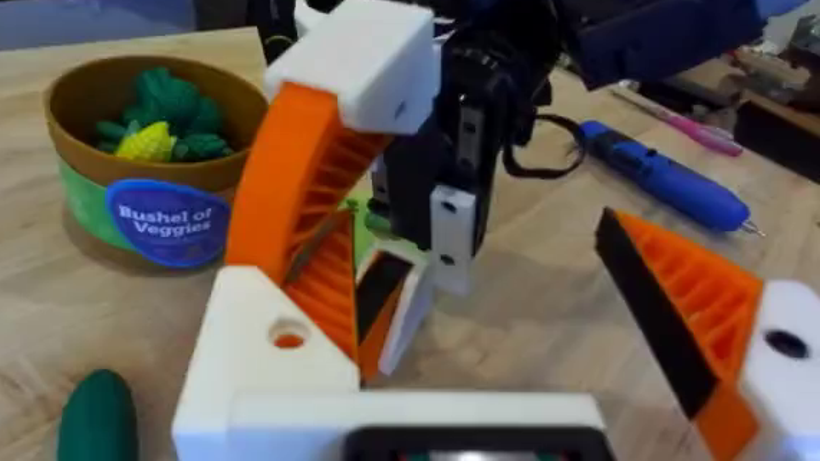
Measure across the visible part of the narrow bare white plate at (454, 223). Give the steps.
Physical span ≈ 2.0 cm
Opposite edges: (431, 238), (473, 241)
Span in pixels = √((473 - 431)² + (241 - 238)²) = 42 px
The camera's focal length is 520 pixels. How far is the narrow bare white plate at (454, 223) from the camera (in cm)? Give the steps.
Depth = focal length · physical span / span in pixels = 520 · 2.0 / 42 = 24.8 cm
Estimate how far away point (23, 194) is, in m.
0.378
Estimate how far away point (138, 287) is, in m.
0.338
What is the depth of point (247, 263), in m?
0.134
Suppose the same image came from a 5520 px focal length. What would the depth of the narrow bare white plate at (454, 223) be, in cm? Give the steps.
Depth = focal length · physical span / span in pixels = 5520 · 2.0 / 42 = 262.9 cm
